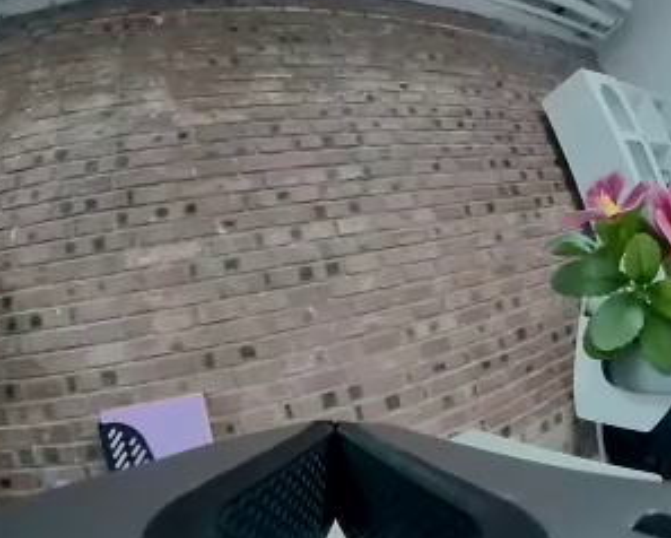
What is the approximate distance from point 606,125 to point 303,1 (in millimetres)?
1391

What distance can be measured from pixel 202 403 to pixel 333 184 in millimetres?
725

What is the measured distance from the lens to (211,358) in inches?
33.38

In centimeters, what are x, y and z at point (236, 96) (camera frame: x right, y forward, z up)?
(-33.1, 102.6, 56.8)

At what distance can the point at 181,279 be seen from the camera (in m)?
0.87

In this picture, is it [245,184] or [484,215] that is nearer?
[245,184]

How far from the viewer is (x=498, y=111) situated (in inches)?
54.29

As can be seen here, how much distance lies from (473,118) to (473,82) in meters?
0.23

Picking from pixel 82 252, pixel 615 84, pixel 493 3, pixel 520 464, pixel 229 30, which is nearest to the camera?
pixel 520 464

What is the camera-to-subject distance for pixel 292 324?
0.93 meters

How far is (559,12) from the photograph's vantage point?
5.243ft

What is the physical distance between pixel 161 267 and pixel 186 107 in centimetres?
52.1

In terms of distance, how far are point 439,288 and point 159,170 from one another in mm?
934

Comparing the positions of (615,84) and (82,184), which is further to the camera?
(615,84)

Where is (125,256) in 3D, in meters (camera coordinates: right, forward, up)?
(-0.563, 0.837, 0.029)

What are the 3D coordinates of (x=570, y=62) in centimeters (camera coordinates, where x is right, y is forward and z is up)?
(157.4, 177.9, 137.5)

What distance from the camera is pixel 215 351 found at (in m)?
0.85

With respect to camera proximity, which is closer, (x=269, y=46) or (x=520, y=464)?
(x=520, y=464)

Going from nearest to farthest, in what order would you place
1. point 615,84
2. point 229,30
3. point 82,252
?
point 82,252 → point 229,30 → point 615,84

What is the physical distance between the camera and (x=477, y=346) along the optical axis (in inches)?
42.39

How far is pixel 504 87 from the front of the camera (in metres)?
1.45

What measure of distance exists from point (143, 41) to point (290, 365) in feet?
3.93

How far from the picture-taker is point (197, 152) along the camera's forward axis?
37.44 inches
